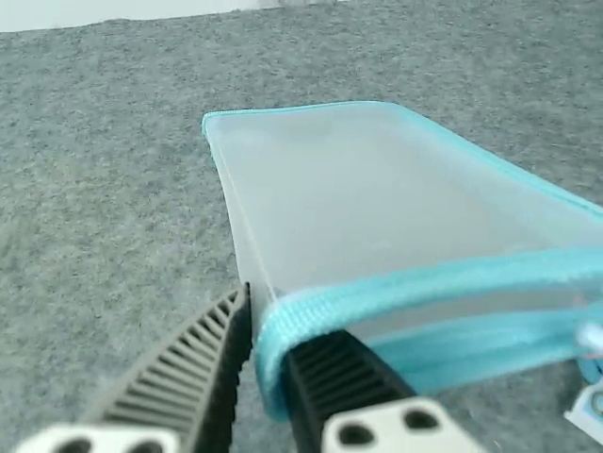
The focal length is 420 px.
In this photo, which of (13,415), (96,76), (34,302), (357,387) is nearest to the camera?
(357,387)

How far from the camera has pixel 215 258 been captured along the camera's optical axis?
23.1 centimetres

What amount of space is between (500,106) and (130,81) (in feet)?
0.903

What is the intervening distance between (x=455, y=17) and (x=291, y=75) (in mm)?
167

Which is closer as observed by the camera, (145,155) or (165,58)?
(145,155)

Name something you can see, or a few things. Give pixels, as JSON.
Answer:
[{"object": "blue-trimmed pouch", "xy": [377, 208]}]

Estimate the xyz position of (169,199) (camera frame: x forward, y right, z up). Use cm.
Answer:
(25.7, -7.9, 1.6)

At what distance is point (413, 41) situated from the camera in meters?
0.356

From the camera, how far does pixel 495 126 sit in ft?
0.961

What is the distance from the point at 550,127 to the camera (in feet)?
0.956

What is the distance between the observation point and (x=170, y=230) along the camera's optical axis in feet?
0.796

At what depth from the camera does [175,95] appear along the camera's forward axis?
317 millimetres

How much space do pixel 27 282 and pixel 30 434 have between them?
0.079 meters

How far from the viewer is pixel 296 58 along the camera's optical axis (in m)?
0.343

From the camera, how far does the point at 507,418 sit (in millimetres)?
182

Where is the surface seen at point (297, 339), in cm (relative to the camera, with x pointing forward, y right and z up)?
(10.0, -0.1, -2.7)

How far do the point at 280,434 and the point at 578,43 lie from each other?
38.0 cm

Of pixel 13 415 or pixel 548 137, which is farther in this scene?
pixel 548 137
